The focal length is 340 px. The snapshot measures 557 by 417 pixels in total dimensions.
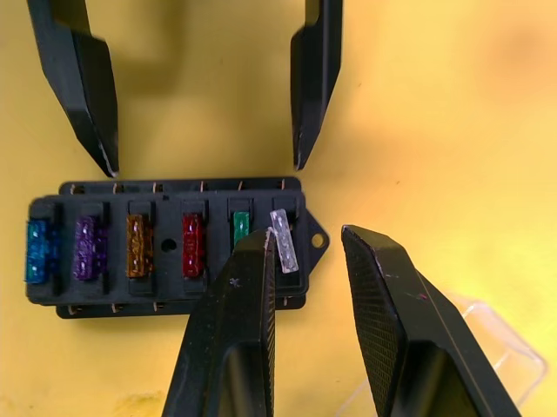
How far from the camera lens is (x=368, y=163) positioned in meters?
0.147

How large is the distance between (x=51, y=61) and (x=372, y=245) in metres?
0.110

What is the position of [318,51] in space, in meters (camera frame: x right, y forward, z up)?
(0.013, 0.113, 0.052)

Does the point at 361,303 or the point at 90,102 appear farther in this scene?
the point at 90,102

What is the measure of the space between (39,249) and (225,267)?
80 millimetres

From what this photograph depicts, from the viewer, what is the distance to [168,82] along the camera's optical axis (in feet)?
0.484

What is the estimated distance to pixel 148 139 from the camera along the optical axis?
144 mm

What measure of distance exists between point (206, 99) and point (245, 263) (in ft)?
0.318

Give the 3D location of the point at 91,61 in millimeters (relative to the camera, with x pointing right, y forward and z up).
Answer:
(-63, 114, 50)

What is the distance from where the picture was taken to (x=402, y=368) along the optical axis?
0.200ft

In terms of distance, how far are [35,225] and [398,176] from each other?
0.141 metres

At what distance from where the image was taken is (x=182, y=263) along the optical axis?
0.121 meters

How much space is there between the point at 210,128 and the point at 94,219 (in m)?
0.059

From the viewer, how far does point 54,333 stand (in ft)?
0.440

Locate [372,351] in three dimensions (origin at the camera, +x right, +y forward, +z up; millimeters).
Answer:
(20, 73, -31)

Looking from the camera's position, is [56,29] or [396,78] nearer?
[56,29]

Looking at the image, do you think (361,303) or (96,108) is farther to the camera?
(96,108)

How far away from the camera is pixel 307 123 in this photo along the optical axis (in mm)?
123

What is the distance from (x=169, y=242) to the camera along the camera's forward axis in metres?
0.124

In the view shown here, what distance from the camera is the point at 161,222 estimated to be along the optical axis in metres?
0.123

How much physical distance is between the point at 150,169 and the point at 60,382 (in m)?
0.091
